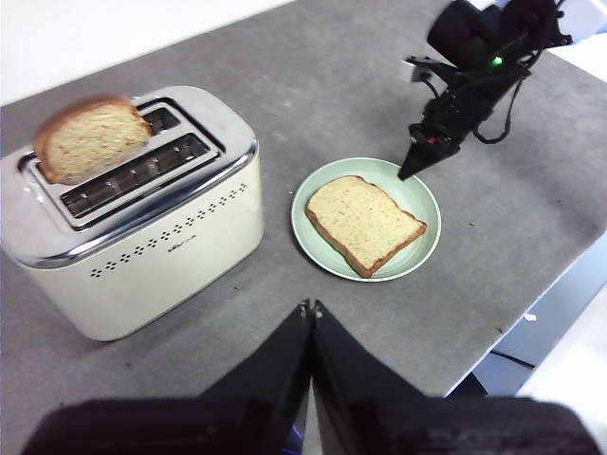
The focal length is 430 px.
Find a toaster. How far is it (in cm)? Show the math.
Location: (120, 245)
Edge pixels: (20, 266), (258, 158)
Size in pixels = sqrt((258 - 20)**2 + (266 - 158)**2) = 261 px
Actual size ~ 23.1 cm
Depth = focal length * actual size / size in pixels = 430 * 23.1 / 261 = 38.1 cm
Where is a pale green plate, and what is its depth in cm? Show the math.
Location: (412, 194)
Edge pixels: (291, 219), (440, 219)
Size in pixels = 440 - 291 = 149 px
Actual size ~ 21.0 cm
Depth = focal length * actual size / size in pixels = 430 * 21.0 / 149 = 60.6 cm
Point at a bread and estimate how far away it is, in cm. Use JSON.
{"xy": [355, 215], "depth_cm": 59.9}
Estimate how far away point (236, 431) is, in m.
0.052
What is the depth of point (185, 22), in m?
0.863
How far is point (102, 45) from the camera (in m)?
0.783
